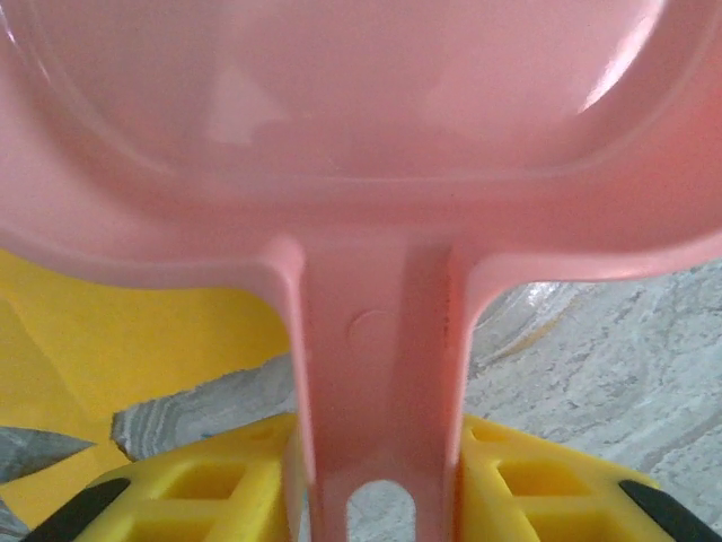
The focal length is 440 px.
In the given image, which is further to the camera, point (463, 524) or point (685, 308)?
point (685, 308)

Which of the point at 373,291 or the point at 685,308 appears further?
the point at 685,308

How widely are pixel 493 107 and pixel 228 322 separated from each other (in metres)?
0.073

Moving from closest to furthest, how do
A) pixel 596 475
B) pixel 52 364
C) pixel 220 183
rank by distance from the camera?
1. pixel 596 475
2. pixel 220 183
3. pixel 52 364

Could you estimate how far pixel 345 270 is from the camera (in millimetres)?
66

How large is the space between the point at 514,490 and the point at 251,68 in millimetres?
82

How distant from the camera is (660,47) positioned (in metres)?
0.078

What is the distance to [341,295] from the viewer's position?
6.6cm

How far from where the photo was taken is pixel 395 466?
0.075m

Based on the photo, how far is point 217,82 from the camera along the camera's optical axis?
0.257 feet

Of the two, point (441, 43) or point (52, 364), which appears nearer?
point (441, 43)

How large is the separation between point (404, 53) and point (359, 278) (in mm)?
41

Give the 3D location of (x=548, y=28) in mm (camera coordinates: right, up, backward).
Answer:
(32, 42, -76)

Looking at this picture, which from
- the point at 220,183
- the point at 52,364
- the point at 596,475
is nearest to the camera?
the point at 596,475

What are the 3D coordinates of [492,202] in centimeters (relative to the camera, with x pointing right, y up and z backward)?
(2.3, 1.2, -7.9)

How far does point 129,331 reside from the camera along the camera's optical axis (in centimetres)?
10.5

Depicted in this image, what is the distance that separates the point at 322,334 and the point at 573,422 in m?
0.083

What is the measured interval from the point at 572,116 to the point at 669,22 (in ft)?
0.070

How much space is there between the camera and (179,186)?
8.2cm

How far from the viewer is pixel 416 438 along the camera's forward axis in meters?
0.072

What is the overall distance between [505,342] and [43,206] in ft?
0.310

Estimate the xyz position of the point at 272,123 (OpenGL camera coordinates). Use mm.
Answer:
(-17, 27, -81)

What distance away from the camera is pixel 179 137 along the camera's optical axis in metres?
0.082
